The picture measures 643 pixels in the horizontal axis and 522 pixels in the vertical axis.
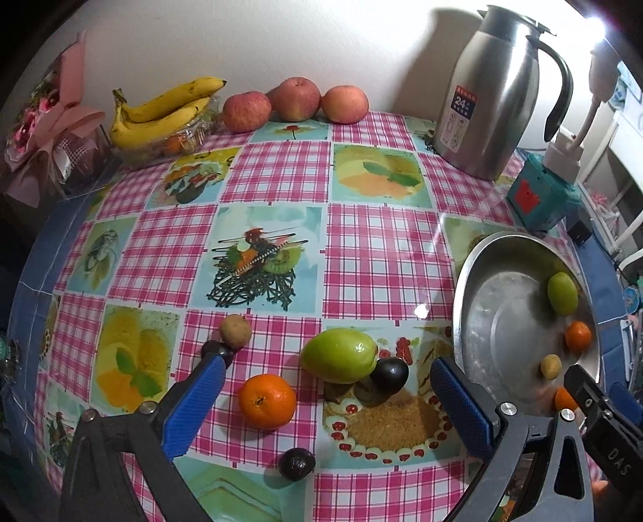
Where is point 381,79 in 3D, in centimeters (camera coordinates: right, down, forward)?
(9.2, -34.0, 30.1)

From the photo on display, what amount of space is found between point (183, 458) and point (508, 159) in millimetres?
512

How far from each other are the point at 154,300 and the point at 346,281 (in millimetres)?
186

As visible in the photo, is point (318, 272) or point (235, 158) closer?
point (318, 272)

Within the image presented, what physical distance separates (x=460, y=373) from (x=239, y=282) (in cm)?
18.3

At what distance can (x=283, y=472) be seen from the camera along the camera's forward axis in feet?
0.416

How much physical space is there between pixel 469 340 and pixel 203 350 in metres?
0.215

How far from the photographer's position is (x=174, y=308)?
196 mm

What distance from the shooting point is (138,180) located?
0.279 m

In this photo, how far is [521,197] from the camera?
23.6cm

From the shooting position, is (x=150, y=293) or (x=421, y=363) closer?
(x=421, y=363)

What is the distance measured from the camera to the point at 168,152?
11.43 inches

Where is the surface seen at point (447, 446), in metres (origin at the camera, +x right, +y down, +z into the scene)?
(0.096, 0.129, 0.145)

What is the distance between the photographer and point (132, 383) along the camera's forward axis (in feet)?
0.530

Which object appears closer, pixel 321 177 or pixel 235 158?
pixel 321 177

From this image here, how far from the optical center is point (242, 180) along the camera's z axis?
0.263m

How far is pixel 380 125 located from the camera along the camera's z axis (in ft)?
1.086

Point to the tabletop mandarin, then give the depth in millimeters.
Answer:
[267,400], 137 millimeters
